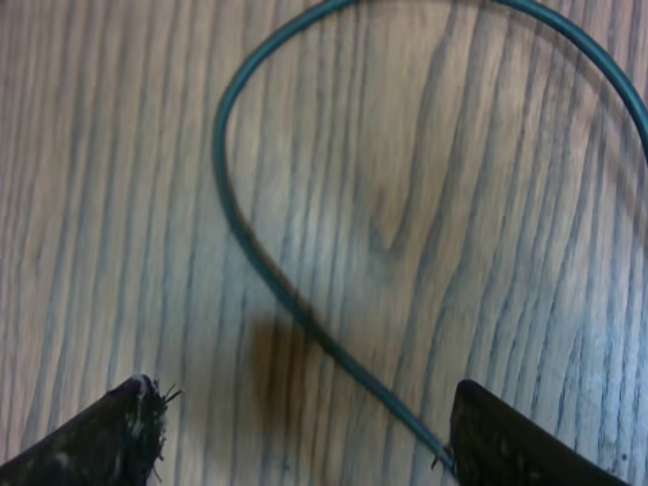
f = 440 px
camera-to-point (380,181) distance ... 15.3 cm.
depth at point (550,397) ... 14.8 cm.
estimated 3D distance, point (14,170) to point (161,382) ... 9.8 cm.
